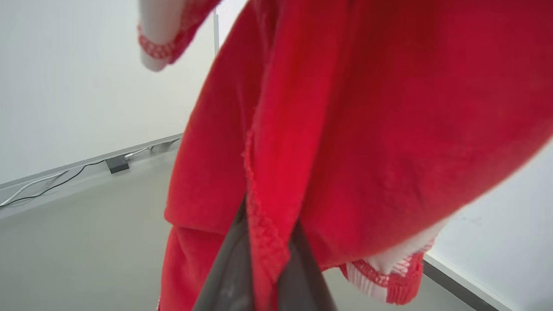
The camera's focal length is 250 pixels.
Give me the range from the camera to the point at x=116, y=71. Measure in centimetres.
68.9cm
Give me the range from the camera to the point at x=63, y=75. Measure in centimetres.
61.3cm
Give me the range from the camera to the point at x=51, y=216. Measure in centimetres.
64.5cm
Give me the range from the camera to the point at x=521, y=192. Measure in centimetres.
40.9cm
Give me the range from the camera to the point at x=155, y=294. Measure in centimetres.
51.3cm
